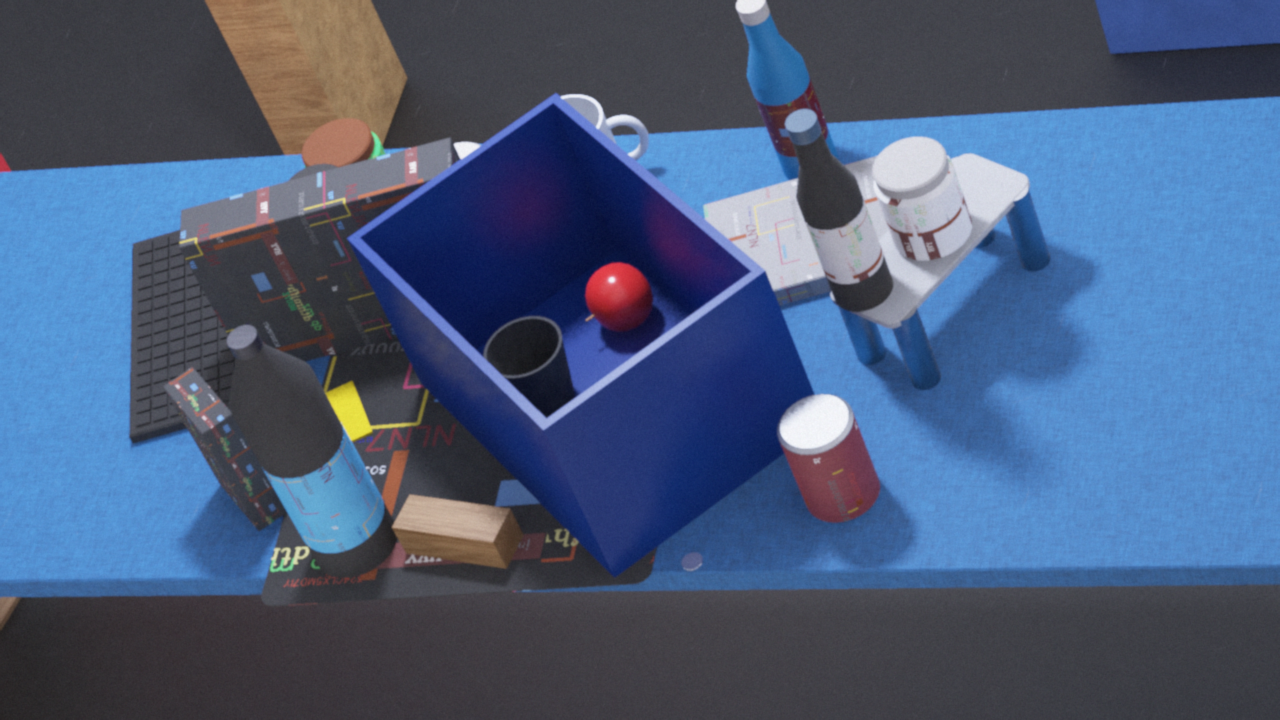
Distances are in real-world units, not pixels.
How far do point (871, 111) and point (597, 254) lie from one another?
121.2cm

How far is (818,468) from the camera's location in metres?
3.417

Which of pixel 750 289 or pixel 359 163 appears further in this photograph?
pixel 359 163

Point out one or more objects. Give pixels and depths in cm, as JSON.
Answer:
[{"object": "coin", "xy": [692, 561], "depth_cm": 349.8}, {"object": "bottle", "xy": [778, 82], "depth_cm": 370.9}]

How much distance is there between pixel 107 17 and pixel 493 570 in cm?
226.7

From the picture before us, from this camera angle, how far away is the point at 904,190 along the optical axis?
3.462 meters

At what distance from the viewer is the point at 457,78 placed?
5255mm

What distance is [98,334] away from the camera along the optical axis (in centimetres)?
398.5

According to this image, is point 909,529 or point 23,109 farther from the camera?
point 23,109

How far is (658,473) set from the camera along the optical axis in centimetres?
347.5

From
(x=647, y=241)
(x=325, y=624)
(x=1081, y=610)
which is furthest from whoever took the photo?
(x=325, y=624)

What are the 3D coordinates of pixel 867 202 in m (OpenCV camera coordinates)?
(0.233, -0.161, 3.730)

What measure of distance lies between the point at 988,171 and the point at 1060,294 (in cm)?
14.0

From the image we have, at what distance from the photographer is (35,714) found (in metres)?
4.651

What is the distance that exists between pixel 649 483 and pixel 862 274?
284 mm

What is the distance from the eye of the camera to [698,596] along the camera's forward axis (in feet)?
14.599

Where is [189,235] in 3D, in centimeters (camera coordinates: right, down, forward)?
(-46.1, -12.7, 373.3)

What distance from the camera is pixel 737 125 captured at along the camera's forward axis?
16.425 ft
